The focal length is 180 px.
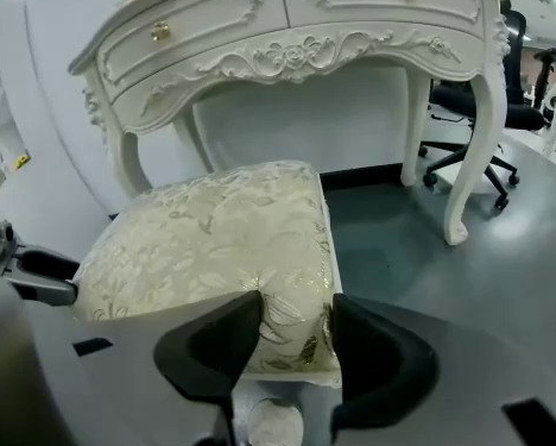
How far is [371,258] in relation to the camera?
58.2cm

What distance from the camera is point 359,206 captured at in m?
0.747

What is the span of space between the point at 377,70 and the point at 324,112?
0.265 m

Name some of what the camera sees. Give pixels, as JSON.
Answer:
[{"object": "cushion", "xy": [214, 232]}, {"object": "office chair", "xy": [471, 118]}]

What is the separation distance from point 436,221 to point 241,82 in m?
0.821

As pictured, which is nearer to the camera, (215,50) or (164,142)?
(215,50)

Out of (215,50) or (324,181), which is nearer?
(215,50)

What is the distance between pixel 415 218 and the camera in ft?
2.050

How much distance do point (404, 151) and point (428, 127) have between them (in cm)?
39.3

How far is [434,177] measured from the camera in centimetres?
67.9

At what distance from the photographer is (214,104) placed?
0.622m

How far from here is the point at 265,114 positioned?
2.117ft

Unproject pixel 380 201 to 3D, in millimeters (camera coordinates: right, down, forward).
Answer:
(464, -91, 732)

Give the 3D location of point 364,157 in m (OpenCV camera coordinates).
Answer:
(0.395, -0.298, 0.736)

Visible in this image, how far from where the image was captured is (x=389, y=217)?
0.667 metres

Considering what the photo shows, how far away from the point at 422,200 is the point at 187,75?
0.936 m

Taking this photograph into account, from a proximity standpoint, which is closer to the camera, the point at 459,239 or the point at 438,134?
the point at 459,239

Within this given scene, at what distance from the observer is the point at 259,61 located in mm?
224
